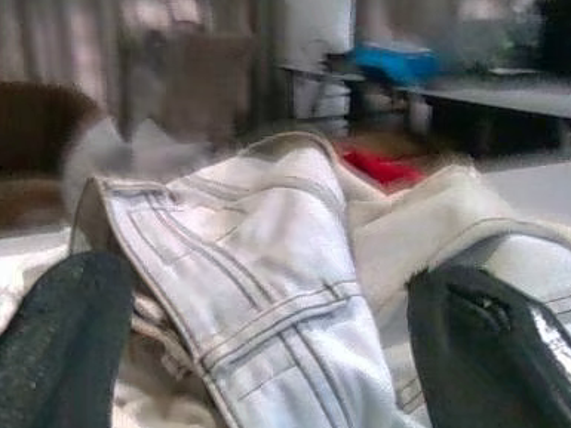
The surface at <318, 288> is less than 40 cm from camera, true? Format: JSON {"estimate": true}
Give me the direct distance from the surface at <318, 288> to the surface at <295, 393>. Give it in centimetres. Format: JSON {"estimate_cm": 4.7}
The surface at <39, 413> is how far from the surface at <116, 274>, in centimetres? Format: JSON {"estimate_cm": 3.1}
